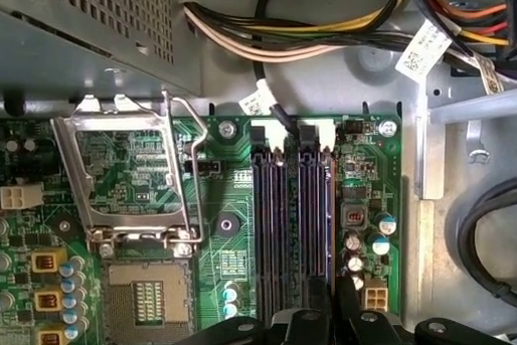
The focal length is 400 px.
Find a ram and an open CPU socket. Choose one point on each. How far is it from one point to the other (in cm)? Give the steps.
Ram: at (331, 216), depth ≈ 16.4 cm
Open CPU socket: at (147, 309), depth ≈ 18.6 cm
Offset in the image plane ≈ 9.7 cm
Depth offset = 18.6 - 16.4 = 2.2 cm
Distance = √(offset in the image plane² + depth offset²) = √(9.7² + 2.2²) = 9.9 cm
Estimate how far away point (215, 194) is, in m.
0.182
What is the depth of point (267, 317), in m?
0.181
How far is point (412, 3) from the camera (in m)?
0.170
